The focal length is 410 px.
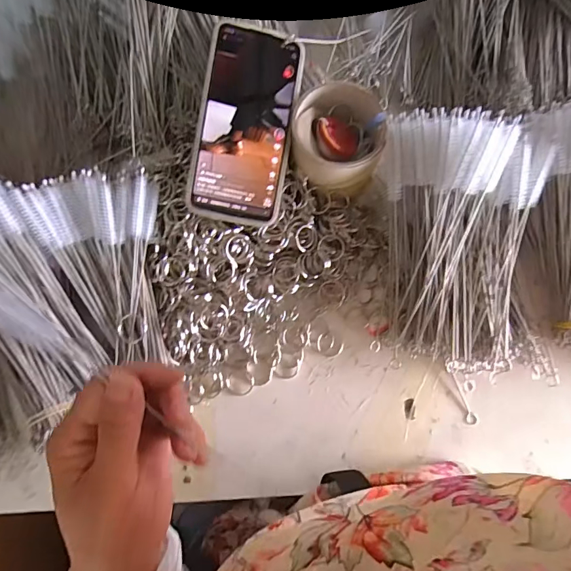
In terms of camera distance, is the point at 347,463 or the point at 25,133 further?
the point at 25,133

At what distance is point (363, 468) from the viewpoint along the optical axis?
0.362 metres

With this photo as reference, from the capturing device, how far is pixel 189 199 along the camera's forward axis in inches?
13.59

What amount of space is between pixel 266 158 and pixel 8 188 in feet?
0.699

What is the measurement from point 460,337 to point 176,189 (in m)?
0.286

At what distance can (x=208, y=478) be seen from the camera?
1.176 ft

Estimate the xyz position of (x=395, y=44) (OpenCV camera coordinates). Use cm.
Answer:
(11.0, -24.0, 40.6)

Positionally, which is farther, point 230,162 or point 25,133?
point 25,133

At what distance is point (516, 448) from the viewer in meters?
0.368

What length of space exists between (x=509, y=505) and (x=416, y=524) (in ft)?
0.162

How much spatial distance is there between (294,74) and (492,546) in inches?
14.05

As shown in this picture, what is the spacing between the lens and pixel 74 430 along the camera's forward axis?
8.43 inches

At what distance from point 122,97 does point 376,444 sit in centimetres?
38.3

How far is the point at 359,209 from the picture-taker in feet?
1.323

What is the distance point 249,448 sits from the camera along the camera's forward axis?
36.6 centimetres

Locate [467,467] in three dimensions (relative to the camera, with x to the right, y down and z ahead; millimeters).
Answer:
(157, 157, 350)

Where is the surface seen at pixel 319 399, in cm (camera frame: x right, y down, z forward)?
(3.2, 10.5, 37.6)

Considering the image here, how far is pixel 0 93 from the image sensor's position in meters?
0.416

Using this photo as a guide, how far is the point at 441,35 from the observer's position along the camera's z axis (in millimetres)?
406

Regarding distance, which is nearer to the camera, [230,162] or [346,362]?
[230,162]

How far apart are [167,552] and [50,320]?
204 millimetres
